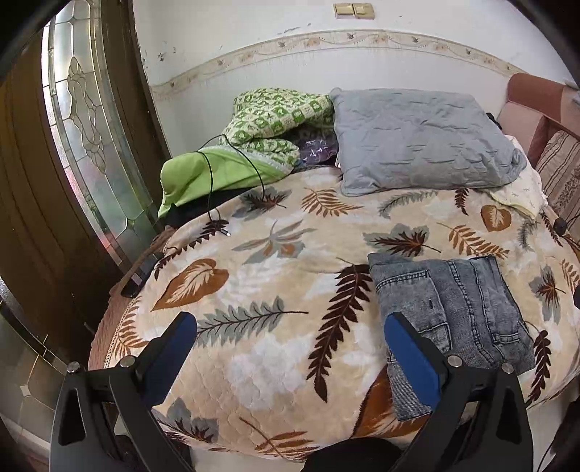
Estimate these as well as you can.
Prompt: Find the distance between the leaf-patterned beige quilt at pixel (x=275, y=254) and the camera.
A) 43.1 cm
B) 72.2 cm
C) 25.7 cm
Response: A) 43.1 cm

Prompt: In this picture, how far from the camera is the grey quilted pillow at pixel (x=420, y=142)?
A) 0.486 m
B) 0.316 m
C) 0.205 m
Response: A) 0.486 m

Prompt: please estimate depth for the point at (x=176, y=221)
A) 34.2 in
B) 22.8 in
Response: B) 22.8 in

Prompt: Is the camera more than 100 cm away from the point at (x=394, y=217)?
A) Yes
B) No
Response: B) No

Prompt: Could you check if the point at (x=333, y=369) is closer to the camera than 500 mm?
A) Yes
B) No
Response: A) Yes

